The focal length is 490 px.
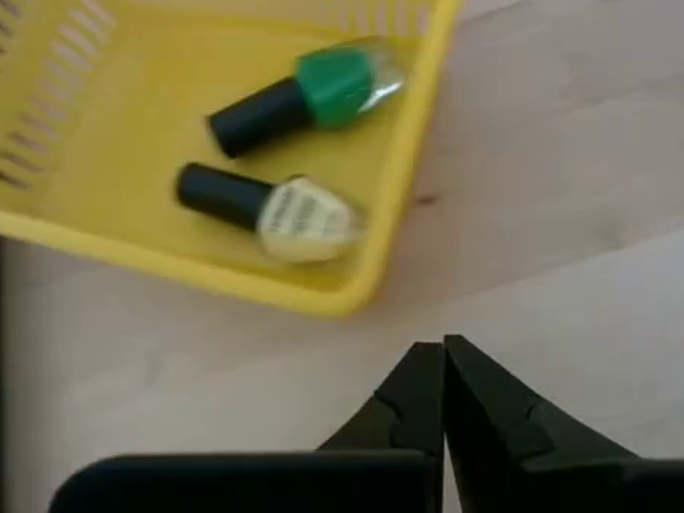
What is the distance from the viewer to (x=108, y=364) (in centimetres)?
16.2

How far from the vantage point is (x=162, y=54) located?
0.19m

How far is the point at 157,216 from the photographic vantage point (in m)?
0.17

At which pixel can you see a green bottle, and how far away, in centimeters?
[300,96], 16.1 centimeters

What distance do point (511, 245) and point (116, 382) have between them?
12.8 centimetres

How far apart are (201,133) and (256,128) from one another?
27 mm

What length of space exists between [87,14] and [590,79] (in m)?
0.18

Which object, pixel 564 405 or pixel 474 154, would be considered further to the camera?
pixel 474 154

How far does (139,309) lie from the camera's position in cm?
16.5

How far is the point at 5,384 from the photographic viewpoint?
0.557 feet

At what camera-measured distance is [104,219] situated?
179mm

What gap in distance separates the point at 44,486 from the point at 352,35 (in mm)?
176

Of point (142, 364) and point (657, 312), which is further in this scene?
point (142, 364)

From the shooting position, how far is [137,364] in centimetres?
16.0

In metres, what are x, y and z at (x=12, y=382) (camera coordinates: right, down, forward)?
(-0.106, 0.041, 0.169)

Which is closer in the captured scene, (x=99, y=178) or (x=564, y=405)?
(x=564, y=405)

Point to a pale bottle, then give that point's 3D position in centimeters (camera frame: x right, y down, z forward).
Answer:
[267, 209], at (-2.2, -1.4, 15.0)

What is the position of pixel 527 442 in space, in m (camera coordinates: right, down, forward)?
(0.023, 0.023, 0.059)

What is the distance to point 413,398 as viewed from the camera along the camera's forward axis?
7.3 cm
